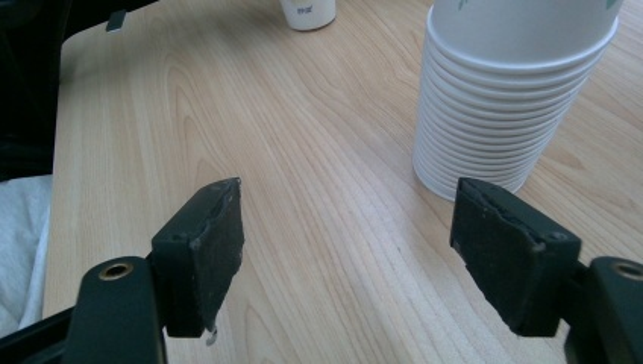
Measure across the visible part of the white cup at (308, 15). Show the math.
Actual span ≈ 4.9 cm
Edges: (285, 15), (334, 15)
Span in the image = 334 − 285 = 49 px
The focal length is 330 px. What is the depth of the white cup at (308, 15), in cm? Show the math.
Distance = focal length × actual span / span in the image = 330 × 4.9 / 49 = 33.0 cm
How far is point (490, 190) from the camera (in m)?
0.089
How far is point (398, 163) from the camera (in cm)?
23.3
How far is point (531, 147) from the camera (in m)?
0.163
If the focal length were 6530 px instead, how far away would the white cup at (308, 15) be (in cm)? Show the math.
Distance = focal length × actual span / span in the image = 6530 × 4.9 / 49 = 653.0 cm
